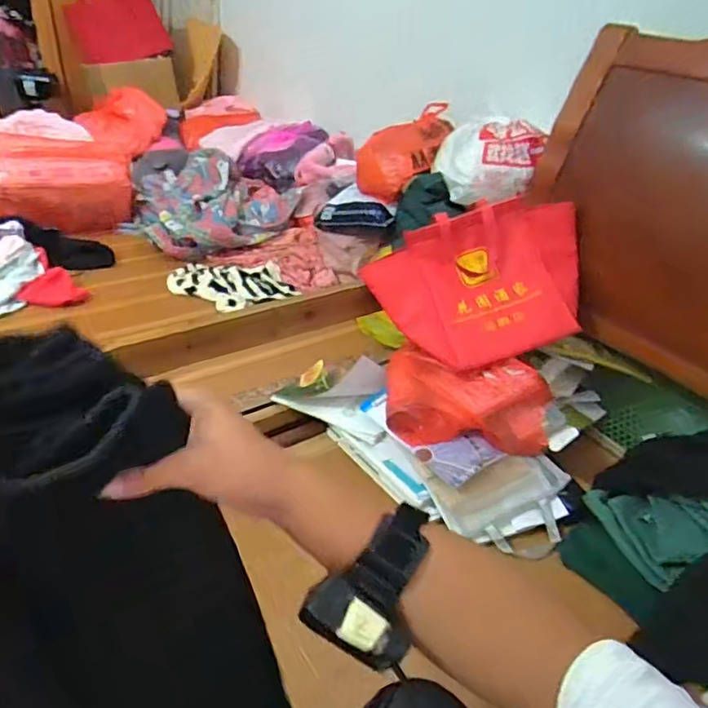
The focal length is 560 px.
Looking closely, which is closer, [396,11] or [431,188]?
[431,188]

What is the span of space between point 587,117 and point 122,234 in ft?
4.31

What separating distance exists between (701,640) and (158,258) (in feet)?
4.88

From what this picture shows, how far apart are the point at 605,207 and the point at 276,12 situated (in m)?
1.55

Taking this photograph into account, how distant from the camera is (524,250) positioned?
3.487 ft

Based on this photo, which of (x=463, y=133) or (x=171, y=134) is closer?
(x=463, y=133)

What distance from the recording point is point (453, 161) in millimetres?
1166

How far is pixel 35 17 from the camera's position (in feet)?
7.03

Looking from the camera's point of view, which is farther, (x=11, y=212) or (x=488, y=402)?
(x=11, y=212)

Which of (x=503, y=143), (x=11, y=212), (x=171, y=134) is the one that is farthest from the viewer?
(x=171, y=134)

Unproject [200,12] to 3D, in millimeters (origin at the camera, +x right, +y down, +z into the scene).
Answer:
(-629, -1396, 2270)

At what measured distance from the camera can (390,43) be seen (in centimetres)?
170.0

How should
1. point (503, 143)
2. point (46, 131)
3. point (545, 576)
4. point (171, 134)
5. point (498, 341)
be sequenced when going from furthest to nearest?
point (171, 134) > point (46, 131) > point (503, 143) > point (498, 341) > point (545, 576)

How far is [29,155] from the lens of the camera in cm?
150.4

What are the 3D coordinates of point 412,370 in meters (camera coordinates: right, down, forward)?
(0.107, 0.031, 1.019)

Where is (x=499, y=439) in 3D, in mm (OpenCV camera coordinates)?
(253, 148, 964)

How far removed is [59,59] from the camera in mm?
2238

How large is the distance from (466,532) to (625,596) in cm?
24.7

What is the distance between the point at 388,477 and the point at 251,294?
64.8 cm

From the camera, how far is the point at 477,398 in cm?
97.1

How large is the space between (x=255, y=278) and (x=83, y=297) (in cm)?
42.8

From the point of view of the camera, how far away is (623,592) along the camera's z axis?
0.84 m

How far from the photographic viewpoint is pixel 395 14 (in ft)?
5.39
